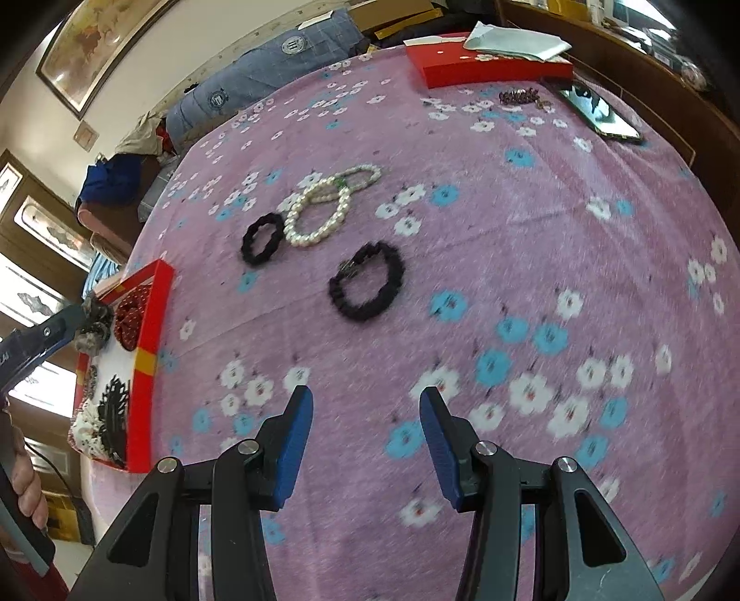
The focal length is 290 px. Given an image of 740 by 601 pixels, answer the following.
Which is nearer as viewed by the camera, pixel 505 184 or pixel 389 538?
pixel 389 538

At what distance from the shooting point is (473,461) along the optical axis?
71 mm

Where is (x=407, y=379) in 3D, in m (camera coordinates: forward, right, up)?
(0.164, 0.025, -0.036)

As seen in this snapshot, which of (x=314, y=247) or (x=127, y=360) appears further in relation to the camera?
(x=127, y=360)

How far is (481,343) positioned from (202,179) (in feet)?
1.710

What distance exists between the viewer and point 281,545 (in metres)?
0.143

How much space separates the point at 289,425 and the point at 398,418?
0.085m

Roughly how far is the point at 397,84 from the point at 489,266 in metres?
0.353

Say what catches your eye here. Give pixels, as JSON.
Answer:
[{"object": "centre-frame black bracelet", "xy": [366, 282]}]

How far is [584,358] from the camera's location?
0.130 metres

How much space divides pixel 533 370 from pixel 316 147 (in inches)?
13.05

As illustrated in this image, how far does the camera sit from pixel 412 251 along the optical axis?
7.75 inches

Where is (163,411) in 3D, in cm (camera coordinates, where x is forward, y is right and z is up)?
(22.8, -20.9, -9.6)

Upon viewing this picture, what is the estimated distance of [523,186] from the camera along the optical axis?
18.5 cm

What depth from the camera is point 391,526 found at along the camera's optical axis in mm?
132

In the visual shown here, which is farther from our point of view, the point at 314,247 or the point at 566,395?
the point at 314,247

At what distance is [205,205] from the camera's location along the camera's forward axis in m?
0.352

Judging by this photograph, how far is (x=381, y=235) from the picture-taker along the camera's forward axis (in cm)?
21.2
